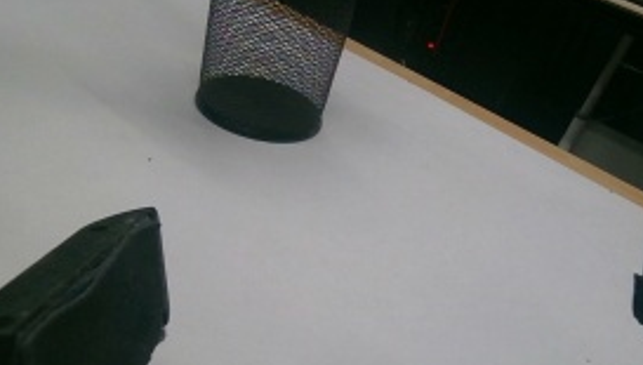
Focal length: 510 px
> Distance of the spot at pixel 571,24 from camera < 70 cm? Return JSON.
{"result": false}
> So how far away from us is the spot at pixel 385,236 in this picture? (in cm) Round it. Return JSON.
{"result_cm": 26}
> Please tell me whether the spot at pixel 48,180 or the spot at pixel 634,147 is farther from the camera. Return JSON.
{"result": "spot at pixel 634,147"}
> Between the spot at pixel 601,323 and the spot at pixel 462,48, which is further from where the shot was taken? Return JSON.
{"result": "spot at pixel 462,48"}
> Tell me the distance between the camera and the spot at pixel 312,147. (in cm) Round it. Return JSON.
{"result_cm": 32}
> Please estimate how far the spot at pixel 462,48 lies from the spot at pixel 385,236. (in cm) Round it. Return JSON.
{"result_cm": 167}
